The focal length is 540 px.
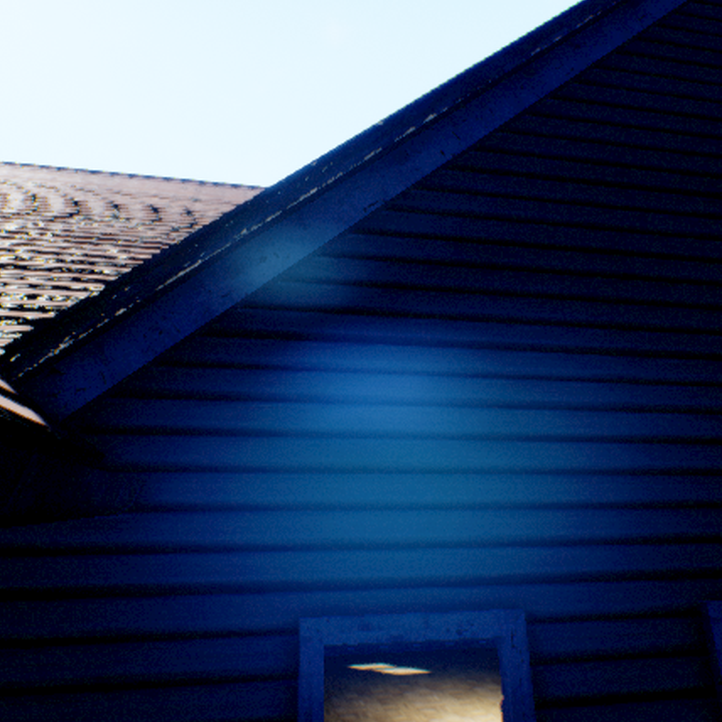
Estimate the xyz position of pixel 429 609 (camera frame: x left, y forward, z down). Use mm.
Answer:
(-299, 2568, 1114)

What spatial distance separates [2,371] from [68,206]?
170 inches

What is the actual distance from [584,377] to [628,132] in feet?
5.89

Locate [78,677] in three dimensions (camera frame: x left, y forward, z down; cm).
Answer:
(113, 217, 124)

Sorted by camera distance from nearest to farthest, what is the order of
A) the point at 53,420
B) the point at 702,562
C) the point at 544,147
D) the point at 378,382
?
the point at 53,420, the point at 378,382, the point at 702,562, the point at 544,147

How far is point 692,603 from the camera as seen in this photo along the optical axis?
289 cm

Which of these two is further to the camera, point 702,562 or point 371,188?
point 702,562

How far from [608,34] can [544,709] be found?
12.0 ft

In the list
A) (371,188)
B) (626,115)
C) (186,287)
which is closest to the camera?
(186,287)

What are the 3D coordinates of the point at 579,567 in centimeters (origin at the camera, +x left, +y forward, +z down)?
(-105, 279, 99)

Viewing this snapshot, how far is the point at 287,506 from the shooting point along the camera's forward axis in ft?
8.26

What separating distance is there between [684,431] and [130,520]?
2896 millimetres

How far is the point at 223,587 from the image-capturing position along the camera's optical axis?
2.38 meters

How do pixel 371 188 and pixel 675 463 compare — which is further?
pixel 675 463

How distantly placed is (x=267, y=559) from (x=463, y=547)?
925 millimetres

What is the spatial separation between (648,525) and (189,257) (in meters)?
2.63

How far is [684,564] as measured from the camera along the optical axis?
2.93 meters

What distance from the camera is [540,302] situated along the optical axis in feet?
10.3

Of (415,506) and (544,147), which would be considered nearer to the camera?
(415,506)

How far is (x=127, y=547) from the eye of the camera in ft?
7.60

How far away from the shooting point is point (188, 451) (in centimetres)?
247

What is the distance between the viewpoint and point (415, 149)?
2.69m

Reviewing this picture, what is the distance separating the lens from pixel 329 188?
248 centimetres
